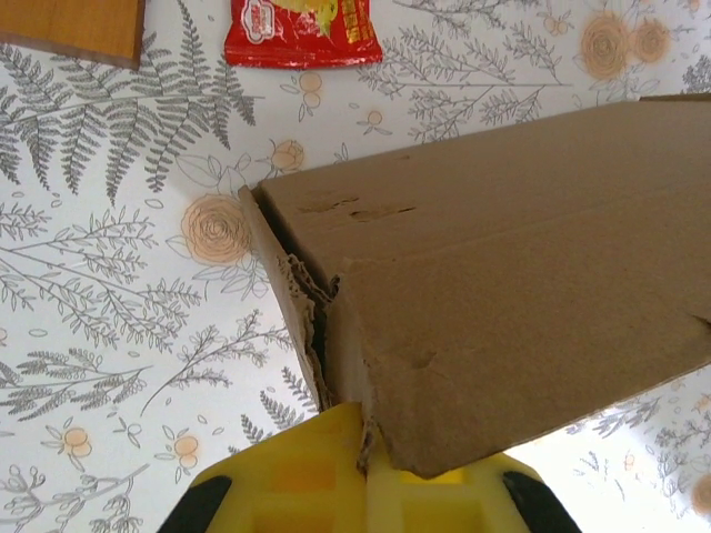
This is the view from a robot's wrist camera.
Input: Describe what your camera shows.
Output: Your yellow gripper is at the torn end of a brown cardboard box on a floral-patterned surface, with a red packet and part of a wooden item near the top edge.
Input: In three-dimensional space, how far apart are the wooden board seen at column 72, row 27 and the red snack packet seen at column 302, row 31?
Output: Approx. 10.9 cm.
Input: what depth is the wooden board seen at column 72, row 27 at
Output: Approx. 19.9 cm.
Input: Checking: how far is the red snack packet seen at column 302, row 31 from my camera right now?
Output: Approx. 23.2 cm.
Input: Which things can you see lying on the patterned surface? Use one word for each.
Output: Box, packet, board
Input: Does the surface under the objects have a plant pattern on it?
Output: Yes, it is printed with leaves and flowers.
